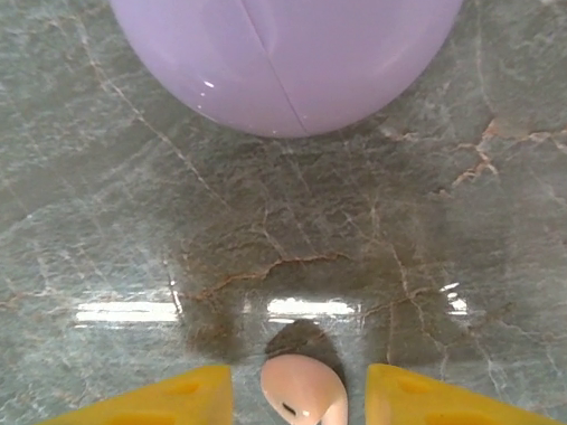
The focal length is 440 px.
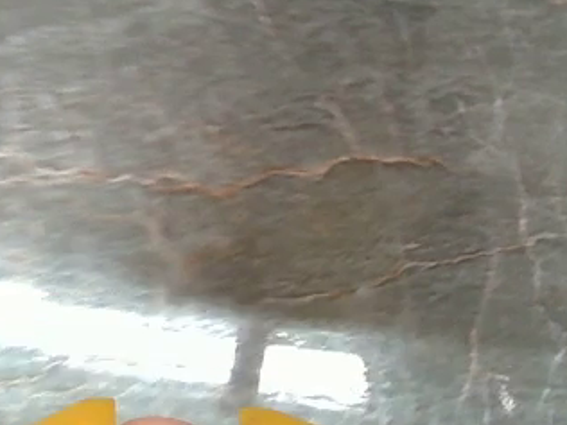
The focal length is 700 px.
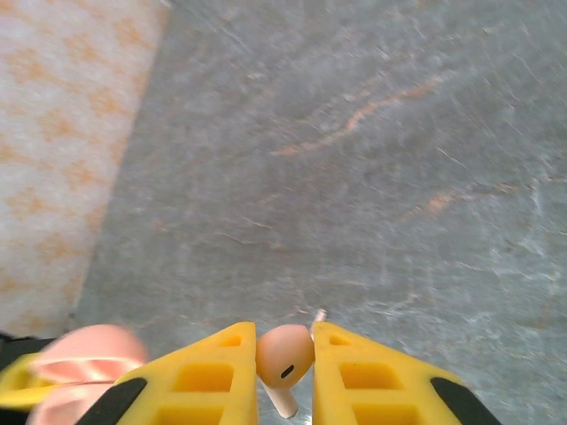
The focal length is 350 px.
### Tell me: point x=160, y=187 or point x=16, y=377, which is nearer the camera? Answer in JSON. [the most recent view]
{"result": "point x=16, y=377"}

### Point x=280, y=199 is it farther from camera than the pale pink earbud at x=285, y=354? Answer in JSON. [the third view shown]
{"result": true}

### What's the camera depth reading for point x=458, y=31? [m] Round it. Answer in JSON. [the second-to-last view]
{"result_m": 0.10}

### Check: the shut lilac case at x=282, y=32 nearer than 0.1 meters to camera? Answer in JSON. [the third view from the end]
{"result": true}

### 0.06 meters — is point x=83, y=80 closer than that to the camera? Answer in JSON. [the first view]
{"result": false}

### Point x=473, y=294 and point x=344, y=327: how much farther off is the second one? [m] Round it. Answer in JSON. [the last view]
{"result_m": 0.05}

